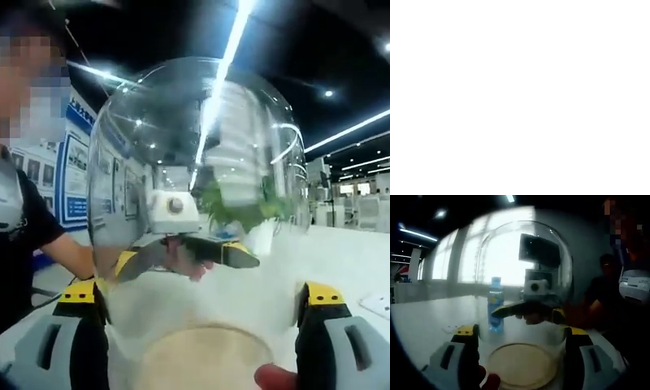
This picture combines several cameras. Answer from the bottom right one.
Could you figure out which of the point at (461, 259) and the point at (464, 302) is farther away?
The point at (461, 259)

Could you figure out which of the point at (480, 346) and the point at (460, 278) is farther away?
The point at (460, 278)

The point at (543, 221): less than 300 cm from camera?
Yes

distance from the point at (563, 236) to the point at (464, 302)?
166.9 cm

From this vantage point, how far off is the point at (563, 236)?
112.9 cm

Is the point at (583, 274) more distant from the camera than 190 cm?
No

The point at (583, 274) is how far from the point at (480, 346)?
143.0 cm

